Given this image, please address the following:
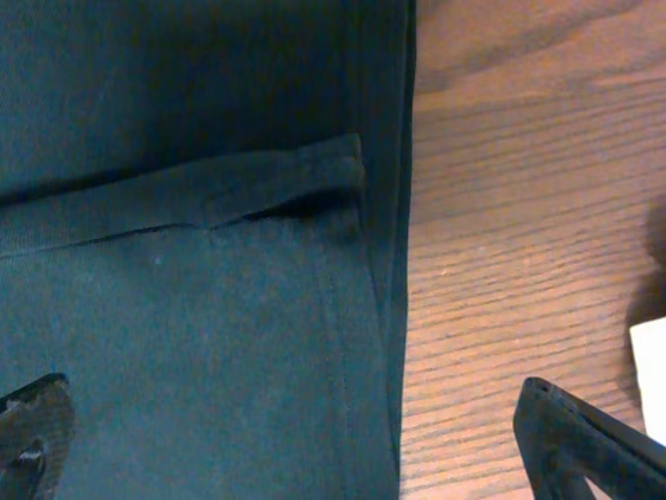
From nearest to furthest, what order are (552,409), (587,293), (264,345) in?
(552,409), (264,345), (587,293)

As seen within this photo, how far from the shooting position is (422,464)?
0.577 feet

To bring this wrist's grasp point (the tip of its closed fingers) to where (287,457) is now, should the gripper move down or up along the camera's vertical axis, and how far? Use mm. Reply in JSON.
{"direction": "down", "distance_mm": 41}

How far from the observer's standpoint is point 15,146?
131mm

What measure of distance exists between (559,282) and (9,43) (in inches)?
7.87

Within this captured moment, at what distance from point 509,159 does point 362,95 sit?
5.6 cm

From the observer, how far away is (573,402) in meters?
0.08

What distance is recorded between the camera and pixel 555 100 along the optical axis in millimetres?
160

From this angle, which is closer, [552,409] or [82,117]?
[552,409]

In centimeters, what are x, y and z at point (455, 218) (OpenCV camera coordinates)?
(4.2, -1.1, 16.1)

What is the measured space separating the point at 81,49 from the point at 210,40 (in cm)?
3.9

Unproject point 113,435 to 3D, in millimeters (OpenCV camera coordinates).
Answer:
(-77, 65, 151)

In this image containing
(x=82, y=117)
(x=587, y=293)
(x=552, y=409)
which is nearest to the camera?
(x=552, y=409)

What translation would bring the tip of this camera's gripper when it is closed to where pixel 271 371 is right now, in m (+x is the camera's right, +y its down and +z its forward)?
(-0.013, 0.008, 0.062)

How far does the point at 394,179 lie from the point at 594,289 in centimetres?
8.8

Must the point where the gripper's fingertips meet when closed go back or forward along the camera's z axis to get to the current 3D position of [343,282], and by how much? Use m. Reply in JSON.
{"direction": "forward", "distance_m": 0.061}

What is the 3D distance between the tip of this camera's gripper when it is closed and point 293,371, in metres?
0.06

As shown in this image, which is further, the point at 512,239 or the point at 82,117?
the point at 512,239

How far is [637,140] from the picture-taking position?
0.17 metres

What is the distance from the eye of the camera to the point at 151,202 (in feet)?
0.46

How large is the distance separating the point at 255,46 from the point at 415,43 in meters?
0.05

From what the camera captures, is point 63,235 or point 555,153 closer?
point 63,235

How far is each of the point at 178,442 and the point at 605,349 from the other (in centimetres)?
16.3

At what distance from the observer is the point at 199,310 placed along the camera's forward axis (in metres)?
0.15

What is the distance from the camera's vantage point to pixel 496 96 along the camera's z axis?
0.511ft

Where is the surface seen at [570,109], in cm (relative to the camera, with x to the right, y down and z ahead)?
(8.1, -4.8, 16.1)

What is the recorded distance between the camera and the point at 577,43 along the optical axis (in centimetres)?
15.8
